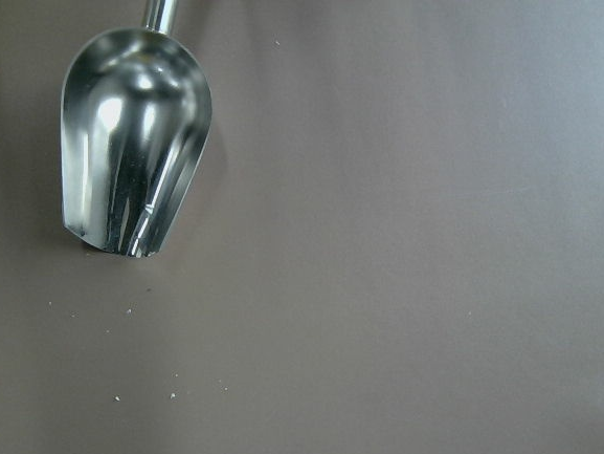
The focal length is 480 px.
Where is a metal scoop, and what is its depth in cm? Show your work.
Pixel: (135, 93)
Endpoints: (136, 28), (136, 256)
Size in pixels = 256 - 28 = 228 px
Physical size ≈ 14.6 cm
Distance = focal length · physical size / size in pixels = 480 · 14.6 / 228 = 30.7 cm
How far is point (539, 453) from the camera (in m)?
0.353
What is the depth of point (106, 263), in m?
0.346
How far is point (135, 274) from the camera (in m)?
0.347
